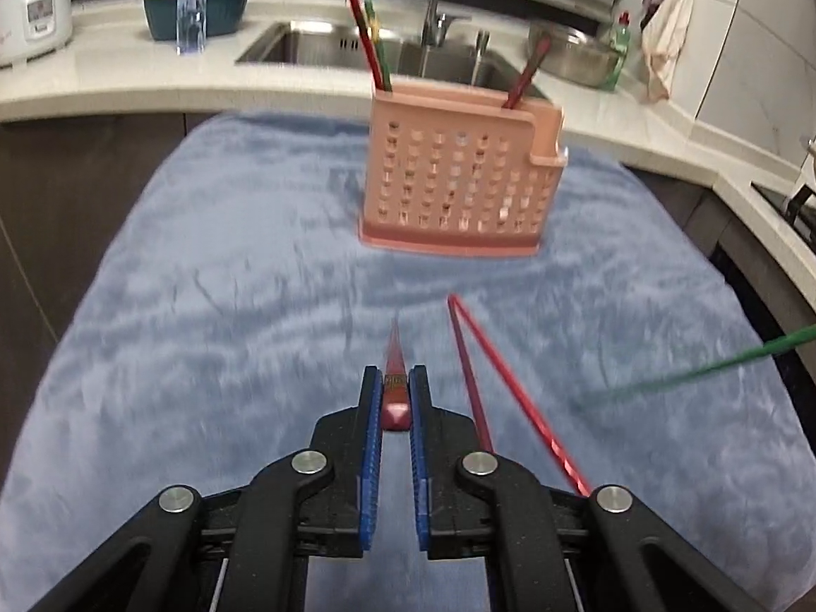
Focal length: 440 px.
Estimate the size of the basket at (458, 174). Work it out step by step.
Actual span ≈ 16.1 cm
Opposite edges: (454, 254), (474, 88)
Span in pixels = √((474 - 454)² + (254 - 88)²) = 167 px
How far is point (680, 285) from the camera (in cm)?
42.4
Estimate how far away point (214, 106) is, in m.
0.570
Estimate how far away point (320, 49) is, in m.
0.975
